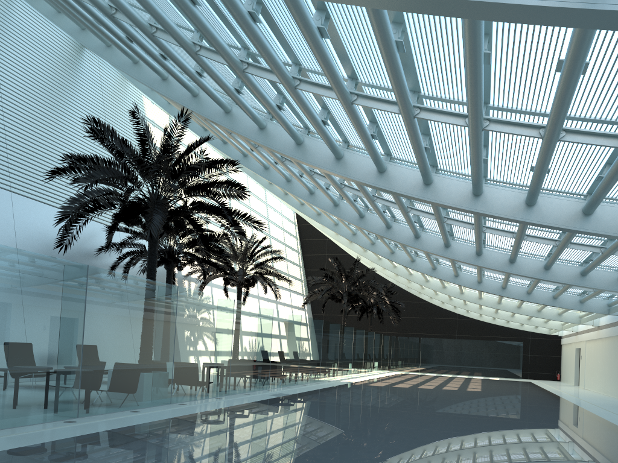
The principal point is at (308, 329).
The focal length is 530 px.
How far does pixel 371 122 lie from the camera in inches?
357

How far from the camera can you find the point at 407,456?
7.45m

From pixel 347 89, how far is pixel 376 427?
5992mm

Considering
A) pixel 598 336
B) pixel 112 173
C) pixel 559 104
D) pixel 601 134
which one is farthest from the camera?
pixel 598 336

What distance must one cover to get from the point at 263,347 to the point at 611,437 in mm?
9759

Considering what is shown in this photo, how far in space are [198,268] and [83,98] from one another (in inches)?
327

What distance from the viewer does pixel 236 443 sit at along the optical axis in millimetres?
7725

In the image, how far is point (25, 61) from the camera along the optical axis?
17.5 m

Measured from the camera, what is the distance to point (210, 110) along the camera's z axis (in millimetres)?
11758

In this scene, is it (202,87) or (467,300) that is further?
(467,300)

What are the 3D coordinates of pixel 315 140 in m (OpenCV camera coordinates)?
(0.14, -3.94, 10.94)

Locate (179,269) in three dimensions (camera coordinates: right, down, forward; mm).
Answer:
(-4857, -2236, 19742)

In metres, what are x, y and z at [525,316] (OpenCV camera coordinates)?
(13.20, -0.76, 32.10)

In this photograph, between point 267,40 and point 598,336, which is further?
point 598,336

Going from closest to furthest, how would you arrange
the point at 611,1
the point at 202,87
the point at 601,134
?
the point at 611,1 < the point at 601,134 < the point at 202,87

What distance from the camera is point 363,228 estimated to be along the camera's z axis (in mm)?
16793

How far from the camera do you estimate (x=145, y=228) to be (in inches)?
523

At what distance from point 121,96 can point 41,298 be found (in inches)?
699

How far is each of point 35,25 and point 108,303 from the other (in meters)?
14.6

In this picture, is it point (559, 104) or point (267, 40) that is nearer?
point (559, 104)

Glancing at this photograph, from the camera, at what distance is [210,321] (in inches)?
522

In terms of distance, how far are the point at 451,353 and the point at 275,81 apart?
32.8 metres

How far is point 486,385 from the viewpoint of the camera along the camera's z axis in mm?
27497
